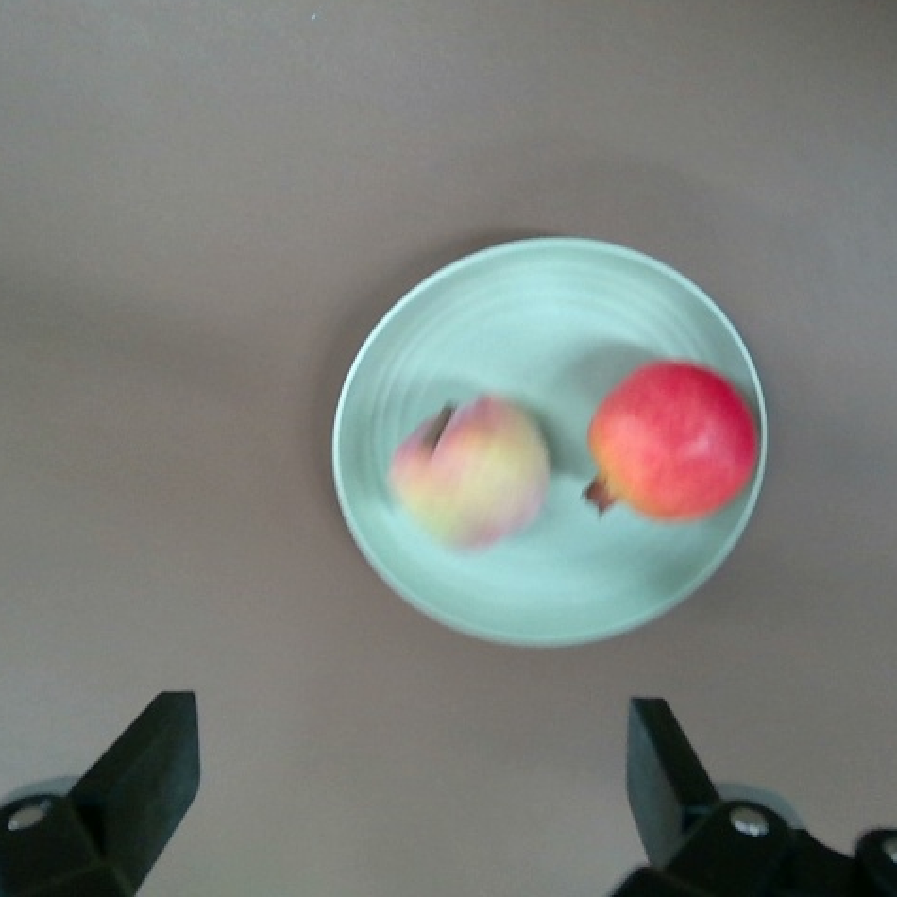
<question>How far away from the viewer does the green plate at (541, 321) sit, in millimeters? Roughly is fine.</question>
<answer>around 375mm</answer>
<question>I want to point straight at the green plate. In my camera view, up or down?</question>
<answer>up</answer>
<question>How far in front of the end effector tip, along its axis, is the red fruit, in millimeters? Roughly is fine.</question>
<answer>around 177mm</answer>
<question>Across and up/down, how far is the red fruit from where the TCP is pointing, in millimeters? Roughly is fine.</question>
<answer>right 108mm, up 47mm</answer>
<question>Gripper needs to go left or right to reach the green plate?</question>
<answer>right</answer>
